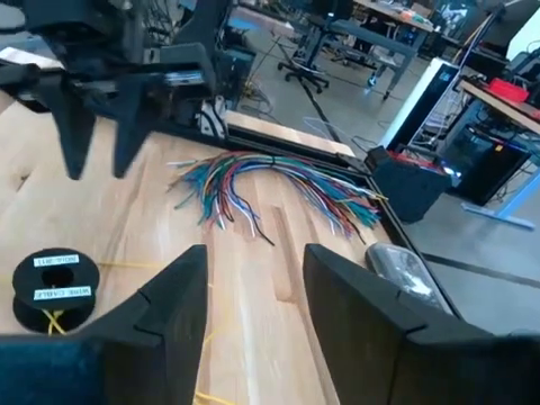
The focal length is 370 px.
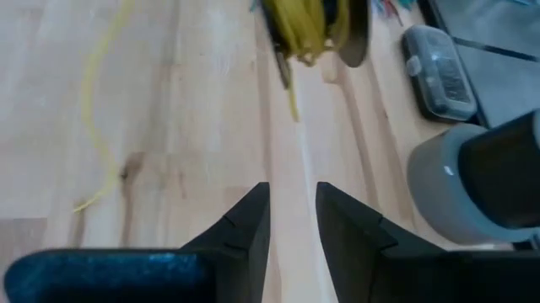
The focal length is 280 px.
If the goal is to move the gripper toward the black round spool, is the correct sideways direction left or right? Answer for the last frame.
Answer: right
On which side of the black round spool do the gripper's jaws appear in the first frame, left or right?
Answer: right
